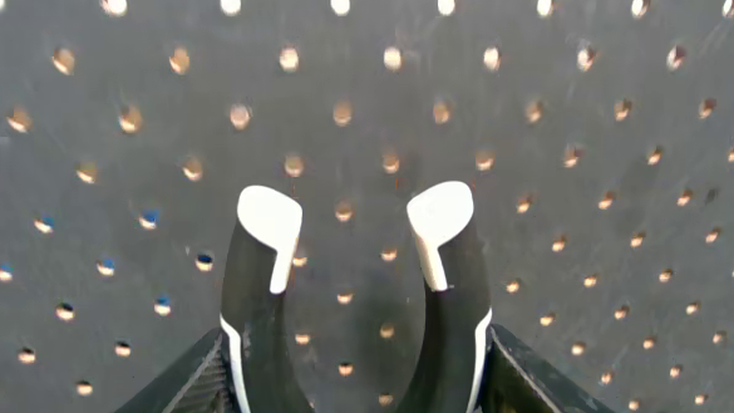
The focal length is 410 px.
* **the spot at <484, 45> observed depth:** 10.6 cm.
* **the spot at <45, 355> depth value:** 11.0 cm.
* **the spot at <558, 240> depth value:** 12.8 cm.
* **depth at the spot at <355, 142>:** 10.8 cm.
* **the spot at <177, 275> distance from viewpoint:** 11.0 cm.
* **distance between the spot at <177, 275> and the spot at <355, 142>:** 6.1 cm.
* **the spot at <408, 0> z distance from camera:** 10.0 cm.
